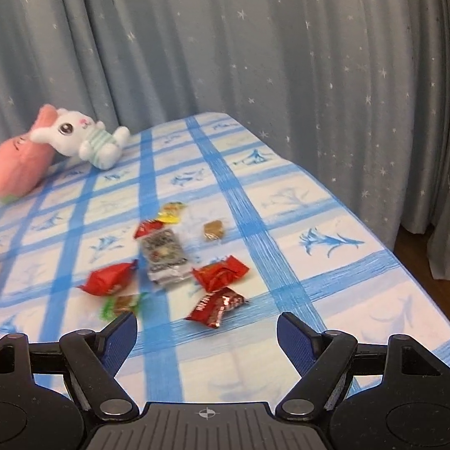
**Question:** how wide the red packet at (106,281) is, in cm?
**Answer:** 2.7

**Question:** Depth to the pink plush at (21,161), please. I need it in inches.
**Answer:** 22.0

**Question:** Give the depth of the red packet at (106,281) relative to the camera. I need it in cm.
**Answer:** 29.1

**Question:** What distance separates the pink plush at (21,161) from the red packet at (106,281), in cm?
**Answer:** 45.3

